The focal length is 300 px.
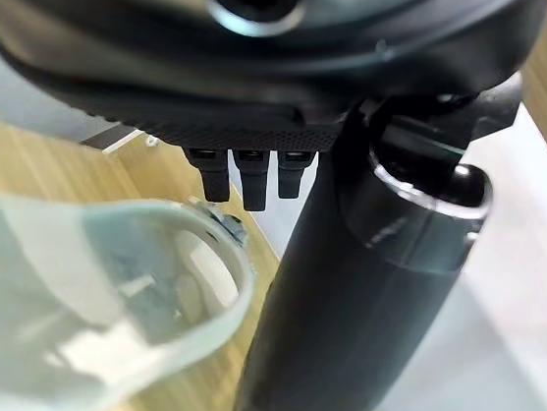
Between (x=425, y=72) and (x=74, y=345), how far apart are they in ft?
0.481

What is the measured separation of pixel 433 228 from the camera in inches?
2.01

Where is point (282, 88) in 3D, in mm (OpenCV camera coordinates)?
(2, -20, 50)

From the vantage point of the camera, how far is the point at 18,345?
11.1cm

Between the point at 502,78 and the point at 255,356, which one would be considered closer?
the point at 502,78

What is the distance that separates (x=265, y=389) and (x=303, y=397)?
0.012 metres

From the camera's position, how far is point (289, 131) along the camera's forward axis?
6.4cm

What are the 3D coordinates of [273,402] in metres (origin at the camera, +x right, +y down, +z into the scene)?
(0.000, 0.054, 0.082)

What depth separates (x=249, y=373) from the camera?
0.296ft

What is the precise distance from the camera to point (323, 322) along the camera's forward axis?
6.5cm

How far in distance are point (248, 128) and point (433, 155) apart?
0.121 feet

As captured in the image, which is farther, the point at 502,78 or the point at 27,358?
the point at 27,358

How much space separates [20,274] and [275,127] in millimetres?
127

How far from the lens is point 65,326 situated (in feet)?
0.406

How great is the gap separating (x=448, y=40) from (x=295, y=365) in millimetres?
73

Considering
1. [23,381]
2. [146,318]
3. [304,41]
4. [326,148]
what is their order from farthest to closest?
[146,318], [23,381], [326,148], [304,41]

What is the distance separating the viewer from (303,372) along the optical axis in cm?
7.2

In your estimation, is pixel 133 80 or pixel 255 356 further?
pixel 255 356

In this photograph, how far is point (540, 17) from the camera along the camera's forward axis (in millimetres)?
45

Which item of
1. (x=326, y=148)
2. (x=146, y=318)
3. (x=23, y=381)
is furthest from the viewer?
(x=146, y=318)

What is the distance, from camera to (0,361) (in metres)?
0.105

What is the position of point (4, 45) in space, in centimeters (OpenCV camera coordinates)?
(-4.3, -2.5, 4.9)
